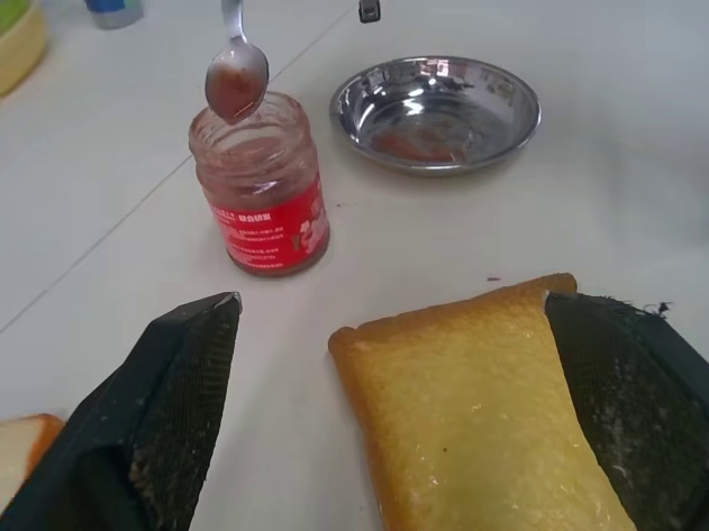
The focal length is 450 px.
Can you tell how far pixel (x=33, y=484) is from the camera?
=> 5.3 cm
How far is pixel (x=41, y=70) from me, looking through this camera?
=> 44.2 cm
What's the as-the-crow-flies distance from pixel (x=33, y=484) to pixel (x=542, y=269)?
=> 22.8 cm
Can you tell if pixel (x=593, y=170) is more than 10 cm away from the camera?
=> yep
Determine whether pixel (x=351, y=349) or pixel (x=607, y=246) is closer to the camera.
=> pixel (x=351, y=349)
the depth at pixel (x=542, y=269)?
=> 23.3 cm
